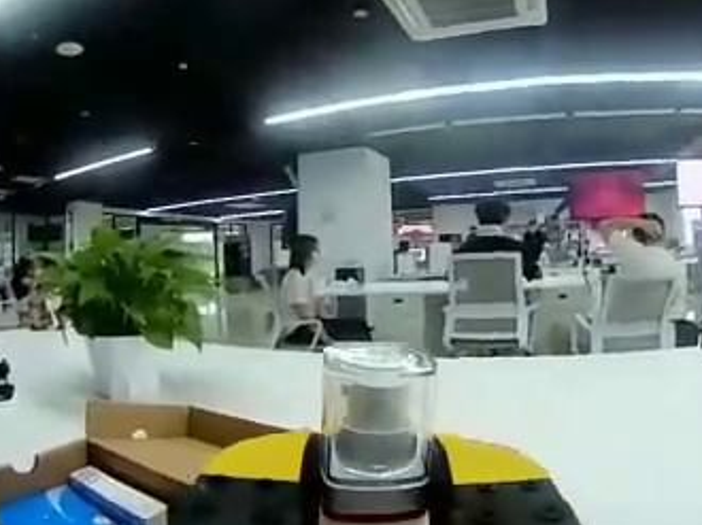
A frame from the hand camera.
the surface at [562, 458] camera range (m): 0.48
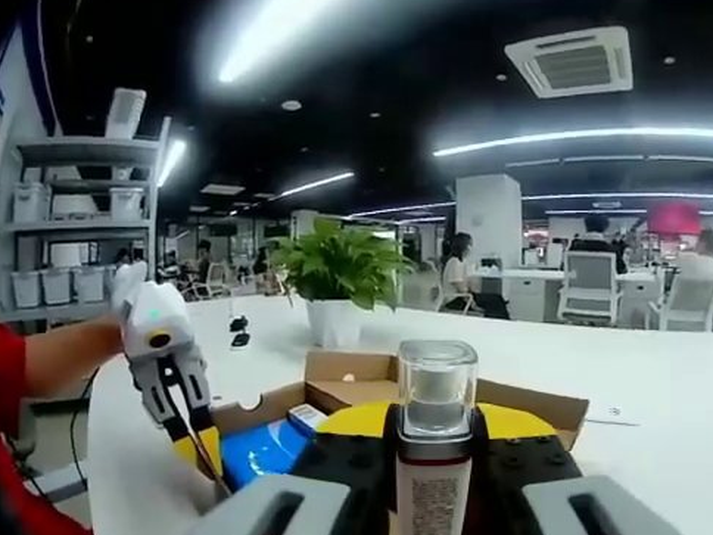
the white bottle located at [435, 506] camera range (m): 0.09
